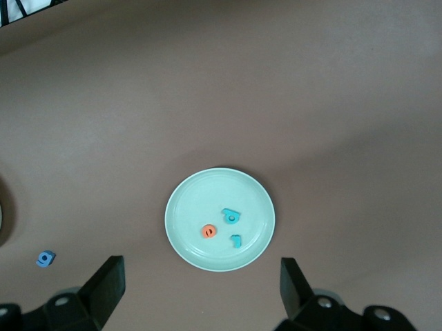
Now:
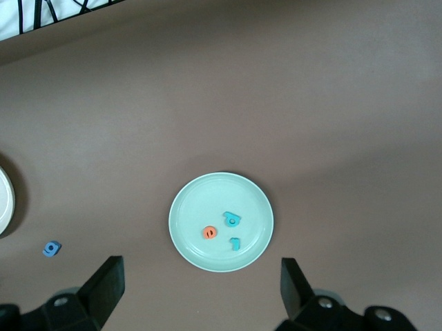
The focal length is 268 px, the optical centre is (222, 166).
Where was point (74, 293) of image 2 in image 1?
on the gripper
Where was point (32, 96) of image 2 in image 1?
[8, 99]
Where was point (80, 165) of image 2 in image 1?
[67, 169]
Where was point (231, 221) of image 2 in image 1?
[230, 218]
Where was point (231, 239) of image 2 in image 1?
[232, 237]
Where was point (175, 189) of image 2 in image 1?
[169, 189]
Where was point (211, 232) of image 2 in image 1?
[210, 231]
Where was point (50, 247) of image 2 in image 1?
[44, 258]
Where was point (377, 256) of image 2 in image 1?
[385, 244]
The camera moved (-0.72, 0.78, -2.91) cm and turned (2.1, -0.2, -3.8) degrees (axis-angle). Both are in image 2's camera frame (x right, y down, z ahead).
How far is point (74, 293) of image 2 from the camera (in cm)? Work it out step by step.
In image 1: it moves with the camera, so can't triangulate
Estimated depth ≈ 11.2 cm
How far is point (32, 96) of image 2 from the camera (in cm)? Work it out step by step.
In image 1: (8, 99)
Lens distortion: small
Corrected for the turn = (8, 99) rotated by (-2.1, 0.2, 3.8) degrees = (16, 96)
Shift in x = 16 − 32 = -16 px
Pixels from centre = 16 − 222 = -206 px
Depth = (focal length × move right − pixels from centre × move ahead) / shift = (268 × (-0.72) − (-206) × (-2.91)) / (-16) = (-192.96 − 599.46) / (-16) = -792.42 / (-16) = 49.5 cm
